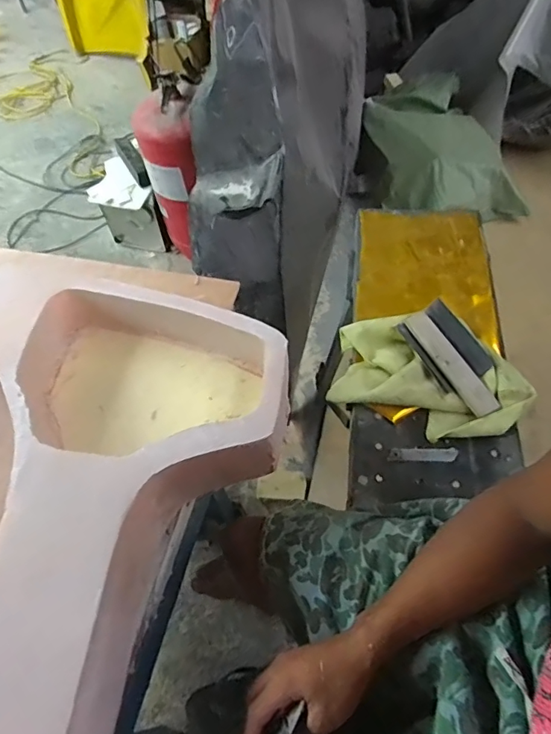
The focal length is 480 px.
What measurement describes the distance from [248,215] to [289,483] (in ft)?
2.405

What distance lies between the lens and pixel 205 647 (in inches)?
46.24

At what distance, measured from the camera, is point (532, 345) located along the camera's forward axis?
1691 millimetres

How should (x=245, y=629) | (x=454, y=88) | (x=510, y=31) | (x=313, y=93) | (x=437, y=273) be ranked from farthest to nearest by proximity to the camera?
(x=454, y=88)
(x=510, y=31)
(x=313, y=93)
(x=245, y=629)
(x=437, y=273)

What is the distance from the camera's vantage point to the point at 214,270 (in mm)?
1005

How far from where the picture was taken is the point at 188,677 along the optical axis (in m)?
1.146

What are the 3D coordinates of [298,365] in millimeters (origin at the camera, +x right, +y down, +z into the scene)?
(76, -5, 1556)

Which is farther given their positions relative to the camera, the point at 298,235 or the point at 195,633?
the point at 298,235

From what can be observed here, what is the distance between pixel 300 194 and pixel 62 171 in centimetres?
147.2

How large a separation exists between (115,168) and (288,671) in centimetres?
187.0

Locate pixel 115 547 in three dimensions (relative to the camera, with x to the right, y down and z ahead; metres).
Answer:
(-0.161, 0.182, 0.482)

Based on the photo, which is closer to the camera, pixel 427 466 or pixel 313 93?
pixel 427 466

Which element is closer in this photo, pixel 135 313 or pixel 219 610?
pixel 135 313

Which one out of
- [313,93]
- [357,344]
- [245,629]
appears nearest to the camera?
[357,344]

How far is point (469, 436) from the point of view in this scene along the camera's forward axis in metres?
0.702

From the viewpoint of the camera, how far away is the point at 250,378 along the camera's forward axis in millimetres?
667

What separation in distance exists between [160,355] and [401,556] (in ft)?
1.352

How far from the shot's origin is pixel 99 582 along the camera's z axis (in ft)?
1.509

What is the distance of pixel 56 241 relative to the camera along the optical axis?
2095 mm

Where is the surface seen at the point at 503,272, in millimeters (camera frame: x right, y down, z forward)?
(858, -358, 1801)

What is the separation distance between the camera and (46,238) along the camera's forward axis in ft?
6.834

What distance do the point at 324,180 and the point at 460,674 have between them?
1.337 meters

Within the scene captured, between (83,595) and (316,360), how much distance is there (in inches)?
47.34
